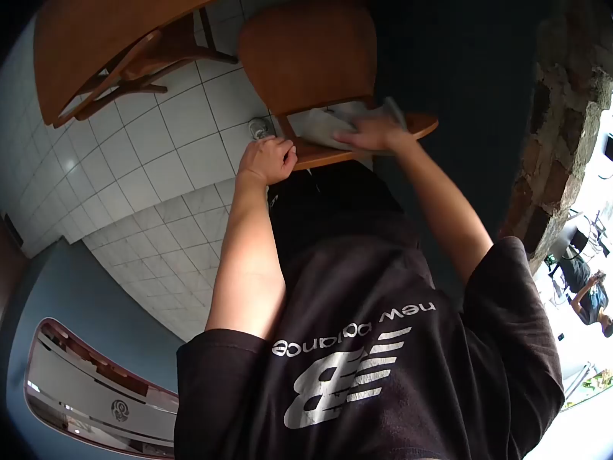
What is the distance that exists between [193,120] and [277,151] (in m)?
0.926

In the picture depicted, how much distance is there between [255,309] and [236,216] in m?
0.154

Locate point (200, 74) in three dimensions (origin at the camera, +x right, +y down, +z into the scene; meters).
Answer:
(-0.531, -0.759, 0.889)

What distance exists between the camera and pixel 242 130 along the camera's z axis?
1.117 metres

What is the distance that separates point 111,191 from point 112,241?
802mm

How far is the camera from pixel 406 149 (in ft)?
1.189

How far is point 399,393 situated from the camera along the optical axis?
141 millimetres

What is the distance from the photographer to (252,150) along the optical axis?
43.9 cm

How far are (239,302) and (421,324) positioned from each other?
0.183 meters

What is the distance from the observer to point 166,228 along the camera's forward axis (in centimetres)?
172.4

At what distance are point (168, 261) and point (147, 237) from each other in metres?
0.325

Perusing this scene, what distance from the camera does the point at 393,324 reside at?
8.06 inches

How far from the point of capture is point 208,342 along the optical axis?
203 mm

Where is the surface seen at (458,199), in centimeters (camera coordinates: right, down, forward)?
(23.2, -4.8, 30.6)

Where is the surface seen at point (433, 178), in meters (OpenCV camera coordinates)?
(0.200, -0.082, 0.329)

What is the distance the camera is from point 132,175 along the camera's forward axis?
118.2cm

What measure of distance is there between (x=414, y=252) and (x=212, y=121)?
3.665 ft

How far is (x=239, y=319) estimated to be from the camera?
216 mm
